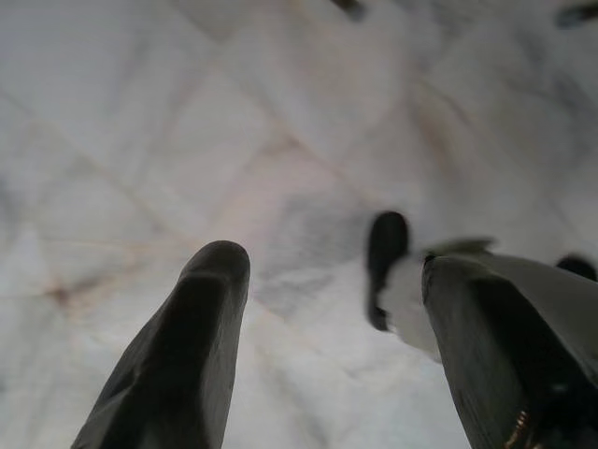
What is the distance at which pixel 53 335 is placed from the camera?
0.70 meters

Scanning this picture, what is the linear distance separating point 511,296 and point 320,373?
2.182ft

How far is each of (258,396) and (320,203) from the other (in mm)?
371

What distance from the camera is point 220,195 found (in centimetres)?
66.1

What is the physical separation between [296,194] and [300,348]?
277 millimetres

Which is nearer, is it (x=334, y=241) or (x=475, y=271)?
(x=475, y=271)

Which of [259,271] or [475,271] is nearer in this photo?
[475,271]

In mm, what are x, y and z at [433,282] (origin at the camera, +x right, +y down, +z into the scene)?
(34, 15, 99)

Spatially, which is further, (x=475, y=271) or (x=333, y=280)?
(x=333, y=280)

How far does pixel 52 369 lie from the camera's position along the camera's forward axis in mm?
705

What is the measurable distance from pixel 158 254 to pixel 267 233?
0.20m

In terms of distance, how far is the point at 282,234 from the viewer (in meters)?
0.67

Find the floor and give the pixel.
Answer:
(234,141)

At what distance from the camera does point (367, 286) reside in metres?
0.67

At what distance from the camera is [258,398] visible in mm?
694

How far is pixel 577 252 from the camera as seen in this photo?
2.350 feet

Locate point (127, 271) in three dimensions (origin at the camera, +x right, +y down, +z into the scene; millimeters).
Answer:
(-314, 87, 680)

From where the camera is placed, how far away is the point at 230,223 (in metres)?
0.67
